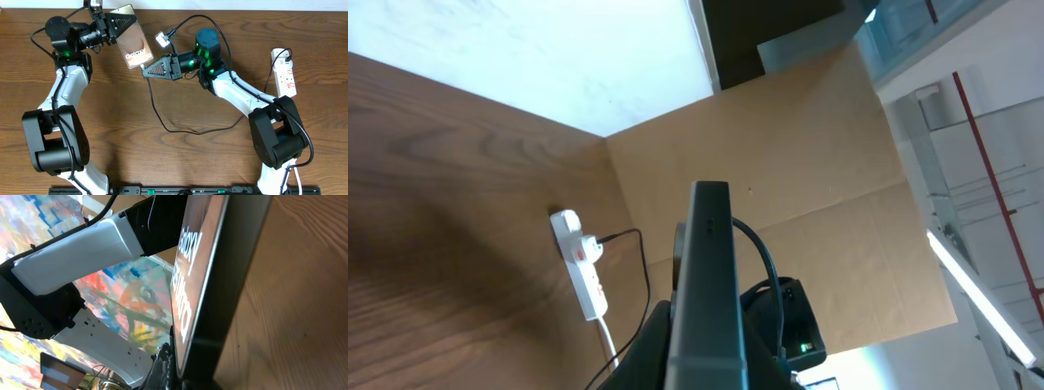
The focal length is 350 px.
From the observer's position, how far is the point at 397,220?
1.174 feet

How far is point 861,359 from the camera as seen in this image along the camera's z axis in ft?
11.185

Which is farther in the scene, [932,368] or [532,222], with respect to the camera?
[932,368]

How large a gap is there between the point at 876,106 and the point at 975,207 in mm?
2649

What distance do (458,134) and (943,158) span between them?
11.074 ft

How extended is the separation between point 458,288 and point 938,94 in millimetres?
3392

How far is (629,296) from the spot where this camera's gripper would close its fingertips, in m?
0.814

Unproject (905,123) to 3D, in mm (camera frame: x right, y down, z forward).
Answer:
(1918, -676, 3259)

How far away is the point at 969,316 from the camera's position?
3.280 meters

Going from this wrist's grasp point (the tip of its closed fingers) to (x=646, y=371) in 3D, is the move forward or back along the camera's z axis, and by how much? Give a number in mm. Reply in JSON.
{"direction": "back", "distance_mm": 35}

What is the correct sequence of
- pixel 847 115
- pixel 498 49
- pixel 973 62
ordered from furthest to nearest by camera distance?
pixel 973 62
pixel 847 115
pixel 498 49

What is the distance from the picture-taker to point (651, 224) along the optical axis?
1.055 m

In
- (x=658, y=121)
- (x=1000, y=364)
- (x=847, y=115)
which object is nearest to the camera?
(x=847, y=115)

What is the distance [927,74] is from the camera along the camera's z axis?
250.0cm

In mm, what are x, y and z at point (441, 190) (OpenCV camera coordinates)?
(-311, -5, 424)

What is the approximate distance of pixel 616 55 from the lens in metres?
0.584

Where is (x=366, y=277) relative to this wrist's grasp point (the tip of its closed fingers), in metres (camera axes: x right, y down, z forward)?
(-0.297, 0.040, 0.218)

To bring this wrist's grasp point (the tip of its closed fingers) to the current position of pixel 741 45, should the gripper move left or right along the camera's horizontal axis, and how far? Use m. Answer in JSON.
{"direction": "right", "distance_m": 0.115}

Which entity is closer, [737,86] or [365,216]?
[365,216]

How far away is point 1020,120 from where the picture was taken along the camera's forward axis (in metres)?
2.676

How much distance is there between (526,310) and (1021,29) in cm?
270.7

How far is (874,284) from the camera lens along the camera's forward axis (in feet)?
3.169

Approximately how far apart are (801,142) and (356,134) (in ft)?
2.935

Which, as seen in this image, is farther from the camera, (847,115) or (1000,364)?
(1000,364)

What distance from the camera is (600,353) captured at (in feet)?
2.118

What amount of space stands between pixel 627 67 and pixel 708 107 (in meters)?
0.410

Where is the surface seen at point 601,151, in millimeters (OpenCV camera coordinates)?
(-279, -127, 1008)
